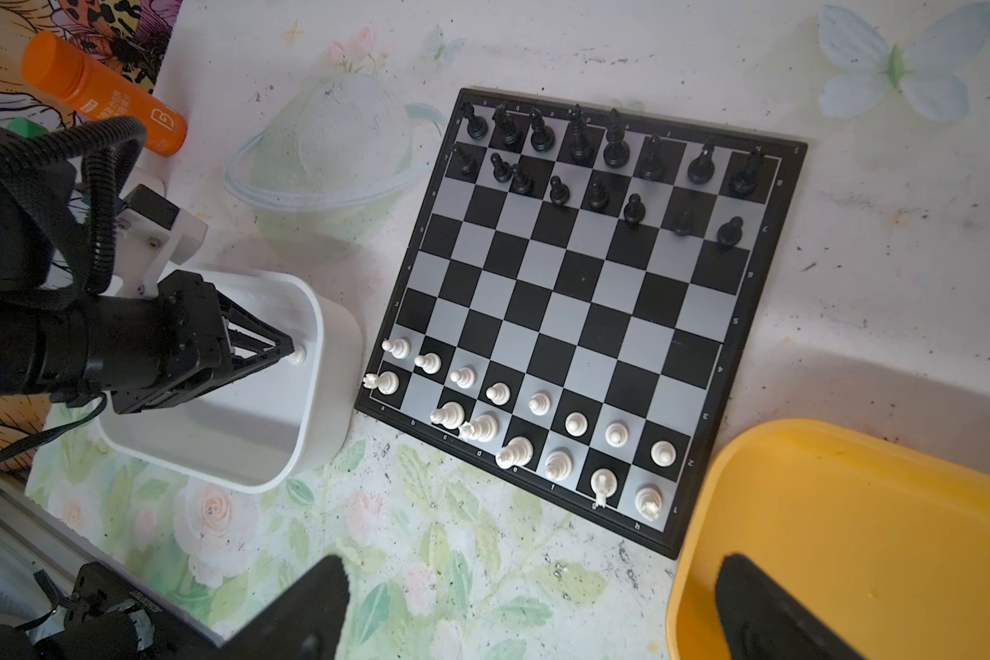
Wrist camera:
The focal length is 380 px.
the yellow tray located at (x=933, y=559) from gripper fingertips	29.1 centimetres.
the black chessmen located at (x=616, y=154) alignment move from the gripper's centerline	6.8 centimetres right / 8.7 centimetres up.
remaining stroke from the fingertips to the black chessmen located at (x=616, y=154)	26.2 centimetres.
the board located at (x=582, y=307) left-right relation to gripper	Right.
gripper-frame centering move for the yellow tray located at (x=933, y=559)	24.8 centimetres right / 12.0 centimetres down.
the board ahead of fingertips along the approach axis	21.6 centimetres.
